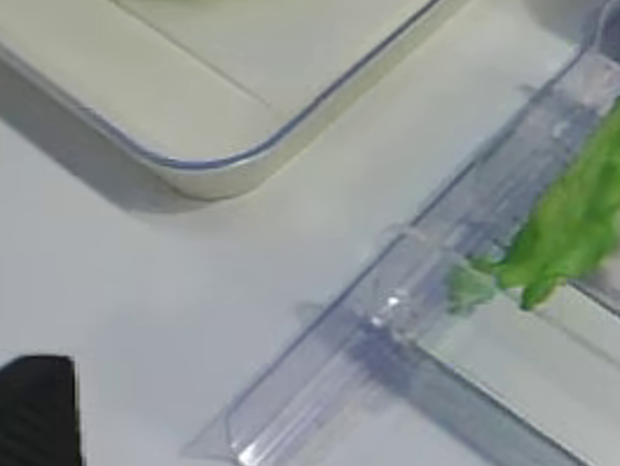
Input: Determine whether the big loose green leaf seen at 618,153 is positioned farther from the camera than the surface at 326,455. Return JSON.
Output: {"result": false}
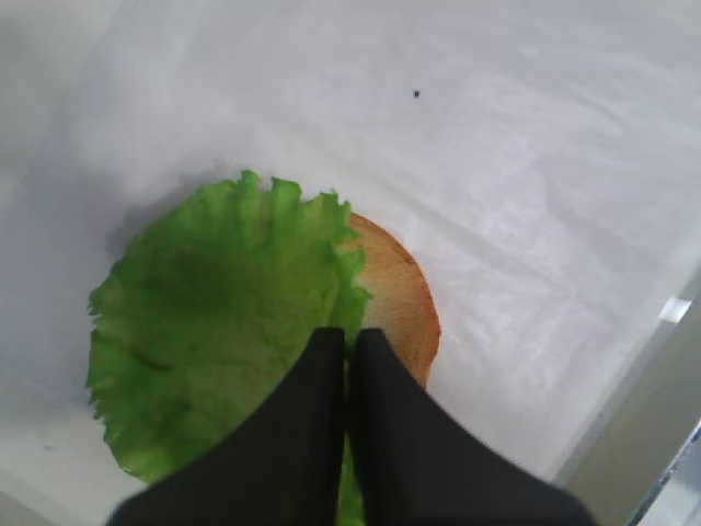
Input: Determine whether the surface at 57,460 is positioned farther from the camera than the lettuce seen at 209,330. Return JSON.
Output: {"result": true}
